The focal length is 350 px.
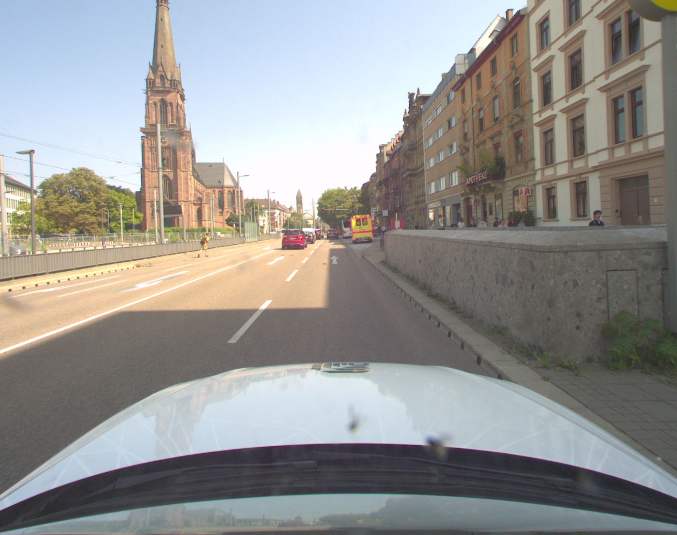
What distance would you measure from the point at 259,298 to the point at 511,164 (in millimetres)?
23650

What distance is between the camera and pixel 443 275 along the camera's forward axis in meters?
7.05

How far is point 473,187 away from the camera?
29.8m

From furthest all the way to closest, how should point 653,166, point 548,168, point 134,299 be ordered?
1. point 548,168
2. point 653,166
3. point 134,299

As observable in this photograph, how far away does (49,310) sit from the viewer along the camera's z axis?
7.70 metres

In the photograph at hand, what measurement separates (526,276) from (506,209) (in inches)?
1001

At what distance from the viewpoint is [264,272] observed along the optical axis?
13183mm

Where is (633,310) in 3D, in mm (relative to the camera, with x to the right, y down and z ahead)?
(3049, 429, 3760)

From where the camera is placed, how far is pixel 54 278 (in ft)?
45.6

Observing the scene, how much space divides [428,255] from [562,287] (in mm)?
4369

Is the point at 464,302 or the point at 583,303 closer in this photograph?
the point at 583,303

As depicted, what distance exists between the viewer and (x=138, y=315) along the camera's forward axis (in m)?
6.80

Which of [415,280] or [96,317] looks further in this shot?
[415,280]

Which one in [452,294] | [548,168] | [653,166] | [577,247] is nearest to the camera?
[577,247]

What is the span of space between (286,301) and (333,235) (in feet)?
158

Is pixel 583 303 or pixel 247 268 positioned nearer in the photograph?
pixel 583 303

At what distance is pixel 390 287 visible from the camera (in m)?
9.45

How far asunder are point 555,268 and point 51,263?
672 inches

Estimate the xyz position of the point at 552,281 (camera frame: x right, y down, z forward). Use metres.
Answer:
(2.20, 0.13, 3.69)

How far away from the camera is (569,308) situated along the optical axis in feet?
12.3

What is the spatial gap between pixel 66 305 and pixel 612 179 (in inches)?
839

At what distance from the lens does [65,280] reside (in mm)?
13858

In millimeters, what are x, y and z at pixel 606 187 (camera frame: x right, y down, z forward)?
(12766, -3792, 16710)
